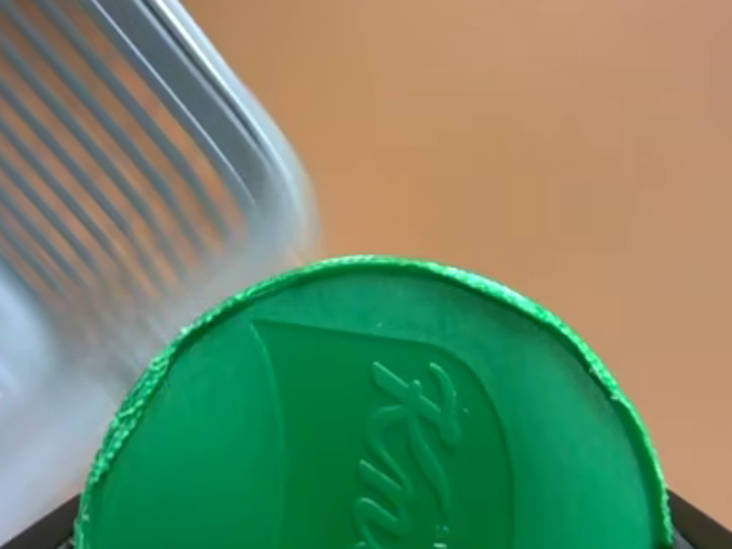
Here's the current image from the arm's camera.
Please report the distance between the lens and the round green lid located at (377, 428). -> About 6.8 cm.
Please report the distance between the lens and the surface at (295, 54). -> About 61.3 cm.
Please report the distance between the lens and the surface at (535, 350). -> About 7.2 cm.
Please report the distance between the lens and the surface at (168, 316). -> About 40.3 cm.
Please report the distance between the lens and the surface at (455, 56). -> About 56.1 cm.
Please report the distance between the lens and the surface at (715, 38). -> About 47.6 cm.
